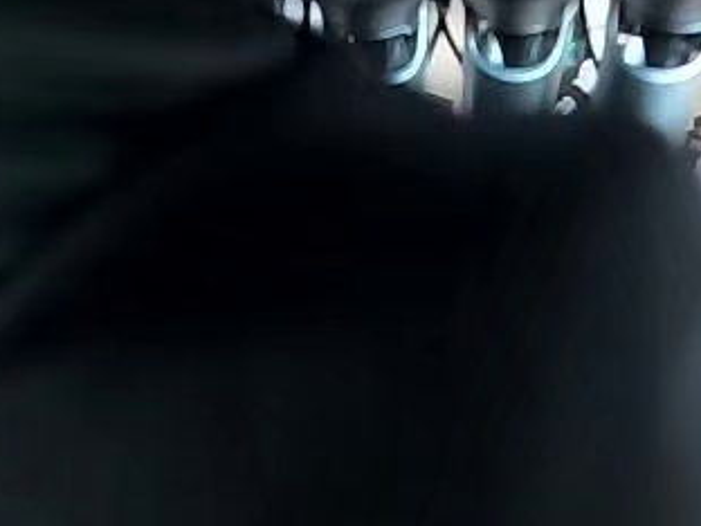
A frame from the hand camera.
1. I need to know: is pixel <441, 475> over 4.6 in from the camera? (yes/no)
no
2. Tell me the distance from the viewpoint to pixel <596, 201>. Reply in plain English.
The camera is separated from pixel <596, 201> by 0.073 m.
